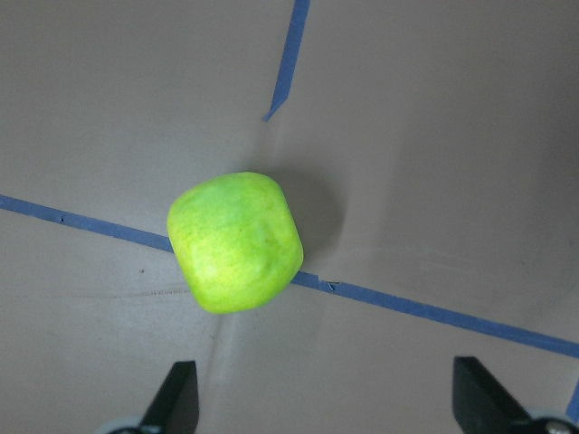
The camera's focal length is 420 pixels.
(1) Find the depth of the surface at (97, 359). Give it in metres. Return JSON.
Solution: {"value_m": 0.32}
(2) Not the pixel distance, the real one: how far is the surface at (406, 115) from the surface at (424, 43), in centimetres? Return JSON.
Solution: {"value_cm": 5}
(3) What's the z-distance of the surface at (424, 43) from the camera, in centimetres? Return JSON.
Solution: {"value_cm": 27}
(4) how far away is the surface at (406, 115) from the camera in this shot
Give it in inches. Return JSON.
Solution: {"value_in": 11}
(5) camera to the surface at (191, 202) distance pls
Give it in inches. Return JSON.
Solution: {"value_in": 9}
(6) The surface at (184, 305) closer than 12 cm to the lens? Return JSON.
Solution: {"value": false}
